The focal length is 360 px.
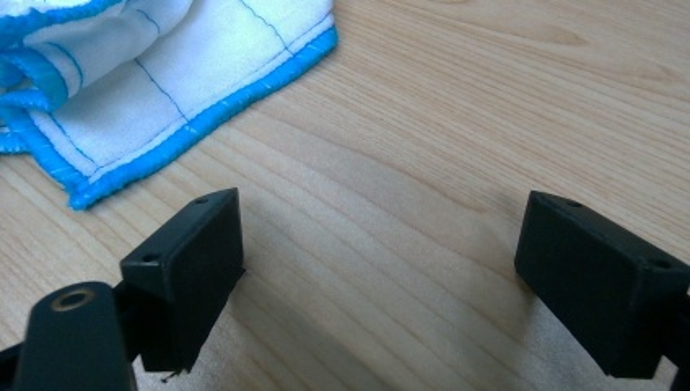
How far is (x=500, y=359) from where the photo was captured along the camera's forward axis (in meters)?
0.09

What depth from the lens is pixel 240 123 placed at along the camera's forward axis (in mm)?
126

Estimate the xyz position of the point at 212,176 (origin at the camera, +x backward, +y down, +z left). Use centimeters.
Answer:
(-11.5, -0.6, 4.3)

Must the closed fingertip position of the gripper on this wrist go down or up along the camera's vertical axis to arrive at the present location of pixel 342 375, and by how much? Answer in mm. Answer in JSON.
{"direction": "down", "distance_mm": 39}

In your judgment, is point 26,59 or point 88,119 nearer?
point 26,59

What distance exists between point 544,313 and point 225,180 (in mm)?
102

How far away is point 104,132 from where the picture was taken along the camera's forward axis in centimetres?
12.0

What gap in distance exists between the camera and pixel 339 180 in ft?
0.38

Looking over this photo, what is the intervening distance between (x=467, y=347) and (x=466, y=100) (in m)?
0.09

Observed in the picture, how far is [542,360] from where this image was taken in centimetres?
9.0

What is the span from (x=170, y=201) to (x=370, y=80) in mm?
83

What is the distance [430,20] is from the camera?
0.15m

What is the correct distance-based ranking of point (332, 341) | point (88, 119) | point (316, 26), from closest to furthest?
point (332, 341) → point (88, 119) → point (316, 26)

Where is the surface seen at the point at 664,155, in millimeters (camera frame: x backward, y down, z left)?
(-119, -13, -108)

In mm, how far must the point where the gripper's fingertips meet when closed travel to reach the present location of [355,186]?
11

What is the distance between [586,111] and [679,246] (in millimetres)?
53

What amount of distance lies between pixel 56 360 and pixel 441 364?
79mm

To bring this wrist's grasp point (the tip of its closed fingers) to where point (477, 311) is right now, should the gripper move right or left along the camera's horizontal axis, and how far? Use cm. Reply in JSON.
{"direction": "right", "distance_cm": 2.7}

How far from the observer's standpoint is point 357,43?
0.474 feet

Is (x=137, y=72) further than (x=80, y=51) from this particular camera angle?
Yes

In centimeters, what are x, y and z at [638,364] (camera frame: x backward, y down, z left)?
(-6.2, 3.0, -5.2)

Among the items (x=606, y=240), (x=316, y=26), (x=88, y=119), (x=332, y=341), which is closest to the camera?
(x=606, y=240)

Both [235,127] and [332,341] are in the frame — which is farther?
[235,127]

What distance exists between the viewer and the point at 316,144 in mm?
121

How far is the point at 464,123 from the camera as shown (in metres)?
0.12

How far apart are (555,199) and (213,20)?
14.2 cm

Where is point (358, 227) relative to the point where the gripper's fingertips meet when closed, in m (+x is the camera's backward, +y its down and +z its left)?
(0.005, 0.003, 0.004)
